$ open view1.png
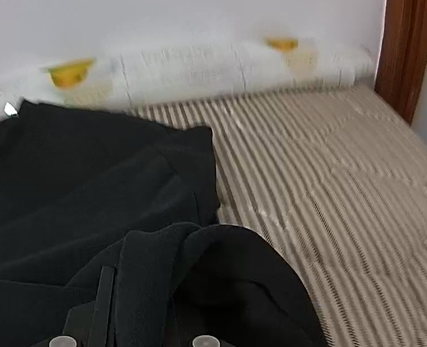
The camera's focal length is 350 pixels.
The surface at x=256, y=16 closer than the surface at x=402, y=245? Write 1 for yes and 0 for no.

0

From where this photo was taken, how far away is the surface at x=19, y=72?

349 mm.

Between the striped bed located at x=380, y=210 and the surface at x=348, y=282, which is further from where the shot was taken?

The striped bed located at x=380, y=210.

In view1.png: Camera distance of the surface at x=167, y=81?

353 mm.

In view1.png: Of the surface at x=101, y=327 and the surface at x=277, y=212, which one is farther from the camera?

The surface at x=277, y=212.

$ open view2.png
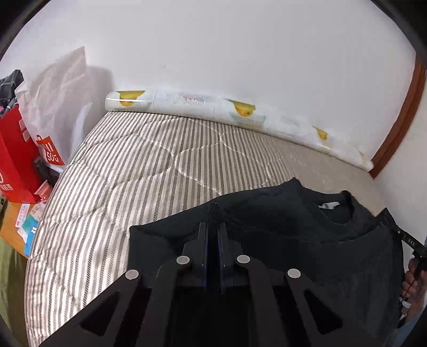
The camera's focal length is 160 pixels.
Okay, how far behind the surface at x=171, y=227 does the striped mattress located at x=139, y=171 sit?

58 mm.

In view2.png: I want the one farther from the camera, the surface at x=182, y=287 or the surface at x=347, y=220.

The surface at x=347, y=220.

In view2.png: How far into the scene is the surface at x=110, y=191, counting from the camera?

176 mm.

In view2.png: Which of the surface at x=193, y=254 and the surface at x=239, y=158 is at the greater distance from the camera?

The surface at x=239, y=158.

